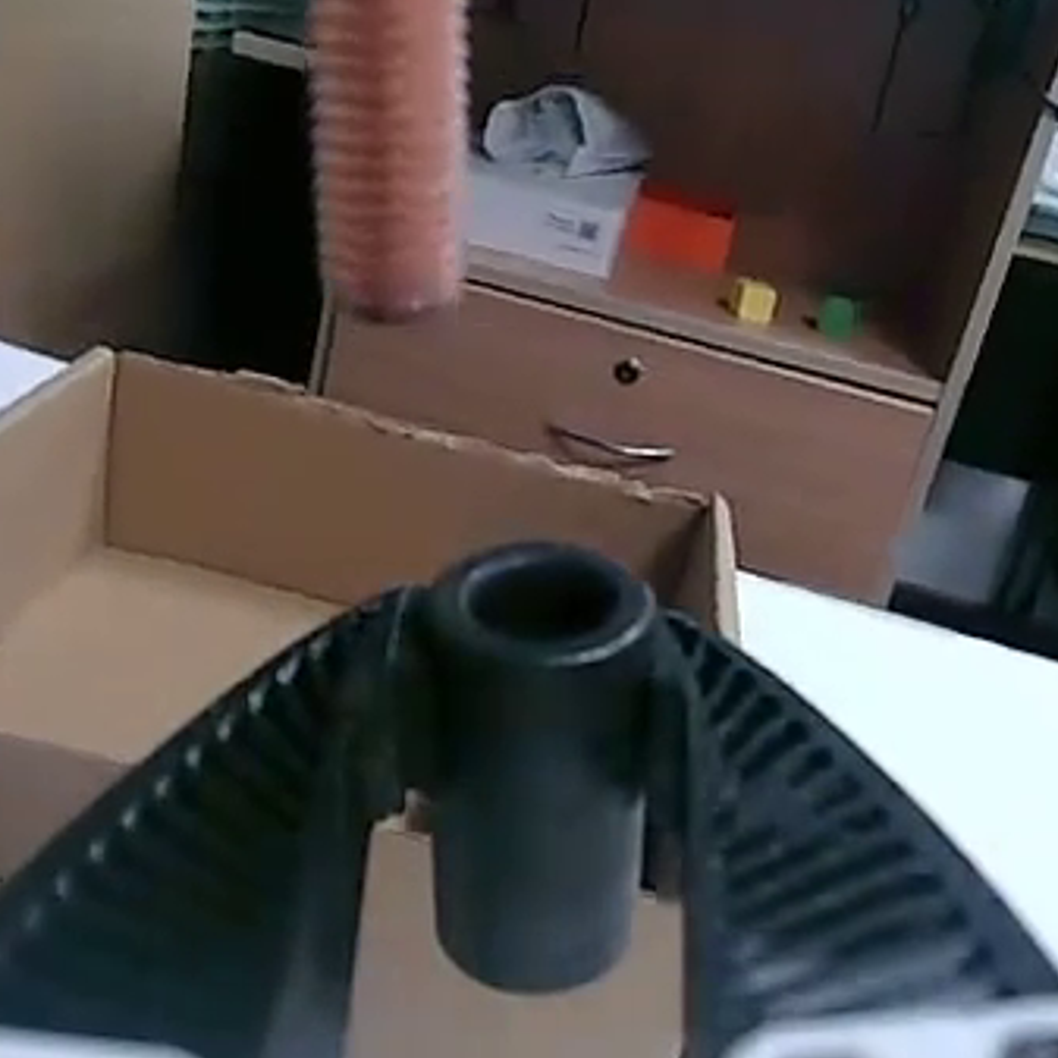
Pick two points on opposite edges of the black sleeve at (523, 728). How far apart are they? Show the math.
Real size: about 4.0 cm
Edges: (492, 987), (546, 545)
Size in pixels = sqrt((546 - 492)^2 + (987 - 545)^2) = 445 px
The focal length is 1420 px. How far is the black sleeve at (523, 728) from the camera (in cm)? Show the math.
Distance = focal length * real size / size in pixels = 1420 * 4.0 / 445 = 12.8 cm
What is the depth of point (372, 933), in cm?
18.7
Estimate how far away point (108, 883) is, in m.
0.091
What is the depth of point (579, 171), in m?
1.143
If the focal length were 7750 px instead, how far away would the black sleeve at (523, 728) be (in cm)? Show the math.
Distance = focal length * real size / size in pixels = 7750 * 4.0 / 445 = 69.7 cm
